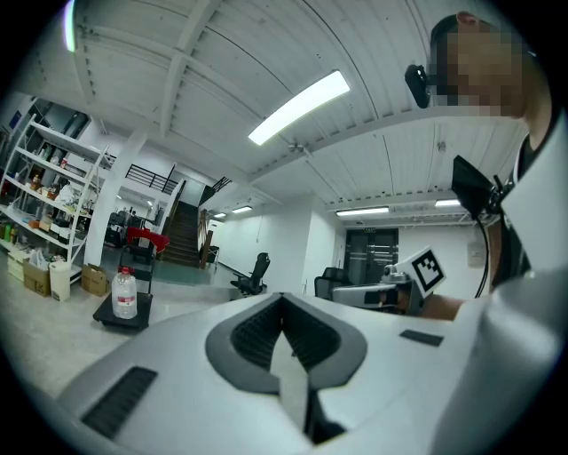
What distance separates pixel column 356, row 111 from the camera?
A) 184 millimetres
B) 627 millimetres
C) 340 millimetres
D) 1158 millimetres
D)
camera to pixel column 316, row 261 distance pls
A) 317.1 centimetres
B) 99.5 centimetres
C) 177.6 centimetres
A)
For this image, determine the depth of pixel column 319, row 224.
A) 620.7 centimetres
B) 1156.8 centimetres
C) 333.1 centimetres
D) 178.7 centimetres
C)
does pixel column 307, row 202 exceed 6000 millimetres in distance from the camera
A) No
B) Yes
A)
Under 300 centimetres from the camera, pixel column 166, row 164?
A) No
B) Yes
A)
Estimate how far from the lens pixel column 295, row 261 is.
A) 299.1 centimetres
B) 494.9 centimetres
A)
